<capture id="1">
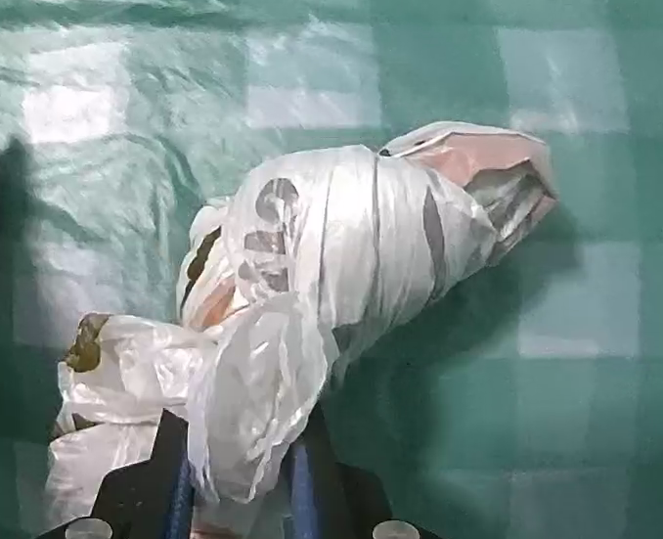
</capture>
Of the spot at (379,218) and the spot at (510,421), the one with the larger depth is the spot at (510,421).
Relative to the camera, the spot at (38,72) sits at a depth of 160 millimetres.
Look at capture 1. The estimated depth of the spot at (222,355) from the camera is 99 millimetres.
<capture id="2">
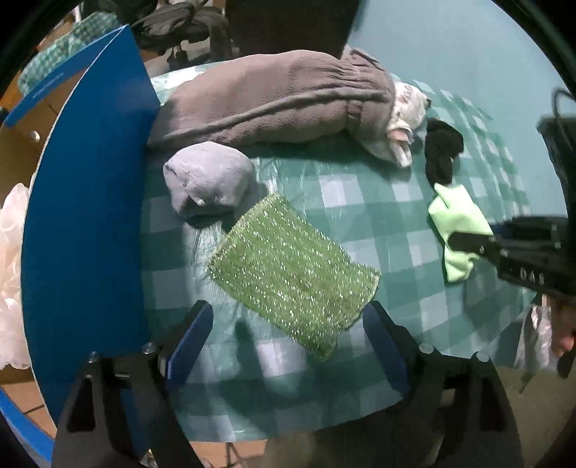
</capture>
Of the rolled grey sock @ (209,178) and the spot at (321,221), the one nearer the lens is the rolled grey sock @ (209,178).
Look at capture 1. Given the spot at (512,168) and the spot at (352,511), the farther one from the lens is the spot at (512,168).
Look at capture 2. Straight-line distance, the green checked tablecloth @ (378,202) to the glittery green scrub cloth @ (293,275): 99 millimetres.
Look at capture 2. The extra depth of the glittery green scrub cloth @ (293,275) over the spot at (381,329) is 72 millimetres.
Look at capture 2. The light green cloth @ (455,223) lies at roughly 150 millimetres from the camera.
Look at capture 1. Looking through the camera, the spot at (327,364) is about 107 millimetres away.
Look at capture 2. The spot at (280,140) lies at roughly 178 millimetres from the camera.
